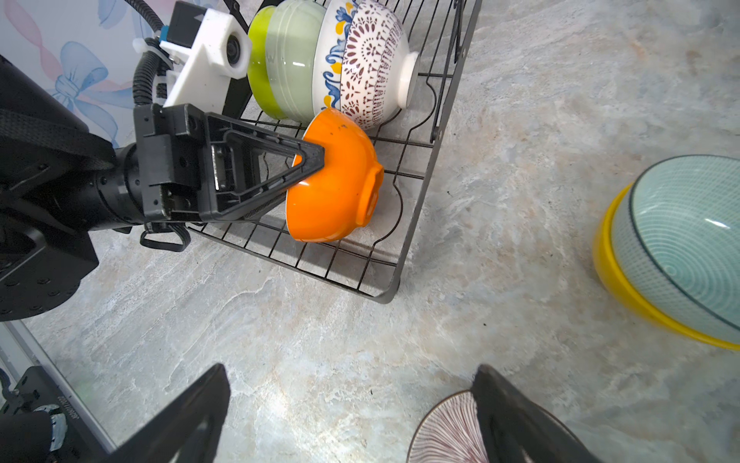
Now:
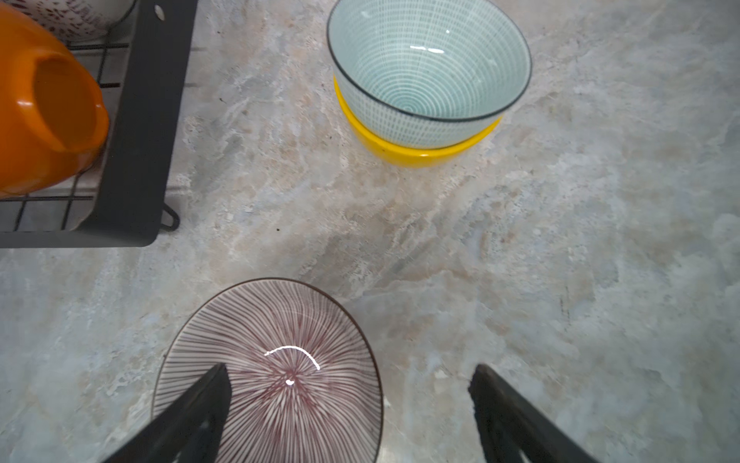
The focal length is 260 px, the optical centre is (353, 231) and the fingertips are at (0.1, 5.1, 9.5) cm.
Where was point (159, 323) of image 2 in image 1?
[371, 362]
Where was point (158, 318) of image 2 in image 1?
[371, 358]
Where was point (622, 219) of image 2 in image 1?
out of view
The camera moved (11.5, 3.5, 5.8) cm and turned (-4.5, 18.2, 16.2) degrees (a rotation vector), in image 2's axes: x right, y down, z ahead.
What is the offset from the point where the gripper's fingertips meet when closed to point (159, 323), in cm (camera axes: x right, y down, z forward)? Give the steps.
In image 1: (371, 362)
Lens distortion: small
With the camera's turn undone = (371, 362) rotated by (4.5, -18.2, -16.2) degrees = (322, 340)
Parallax in x = 322 − 159 = 163 px
Pixels from centre = 322 − 353 = -31 px
Depth = (focal length × move right − pixels from centre × move ahead) ÷ parallax = (260 × 11.5 − (-31) × 5.8) ÷ 163 = (2990 − (-179.8)) ÷ 163 = 3169.8 ÷ 163 = 19.4 cm
Right of the camera ≈ -14.5 cm
Down from the camera ≈ 6.4 cm
Offset = (right, down, depth) − fingertips = (-14.5, 6.4, 19.4) − (0.1, 5.1, 9.5) = (-14.6, 1.3, 9.9) cm
Between the fingers? no
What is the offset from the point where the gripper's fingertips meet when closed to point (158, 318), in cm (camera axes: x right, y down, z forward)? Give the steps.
In image 1: (371, 358)
Lens distortion: small
With the camera's turn undone = (371, 358) rotated by (4.5, -18.2, -16.2) degrees = (321, 336)
Parallax in x = 321 − 158 = 163 px
Pixels from centre = 321 − 353 = -32 px
Depth = (focal length × move right − pixels from centre × move ahead) ÷ parallax = (260 × 11.5 − (-32) × 5.8) ÷ 163 = (2990 − (-185.6)) ÷ 163 = 3175.6 ÷ 163 = 19.5 cm
Right of the camera ≈ -14.6 cm
Down from the camera ≈ 6.1 cm
Offset = (right, down, depth) − fingertips = (-14.6, 6.1, 19.5) − (0.1, 5.1, 9.5) = (-14.7, 1.0, 10.0) cm
Between the fingers? no
